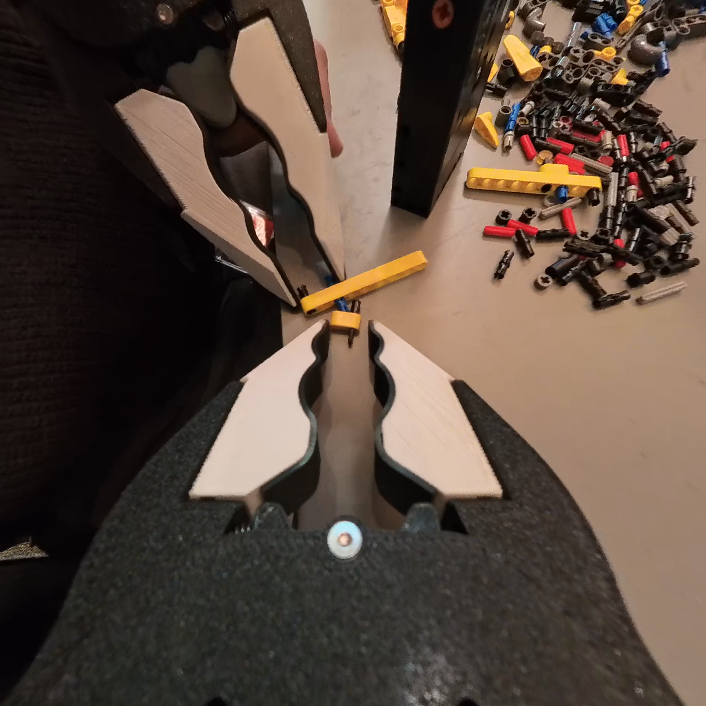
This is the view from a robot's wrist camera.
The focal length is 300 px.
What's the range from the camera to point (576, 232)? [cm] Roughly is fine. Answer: approx. 16 cm
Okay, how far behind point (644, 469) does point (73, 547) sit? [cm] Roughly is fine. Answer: approx. 9 cm
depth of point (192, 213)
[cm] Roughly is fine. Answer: approx. 13 cm
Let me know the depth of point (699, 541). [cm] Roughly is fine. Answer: approx. 12 cm
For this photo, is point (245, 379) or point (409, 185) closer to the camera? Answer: point (245, 379)
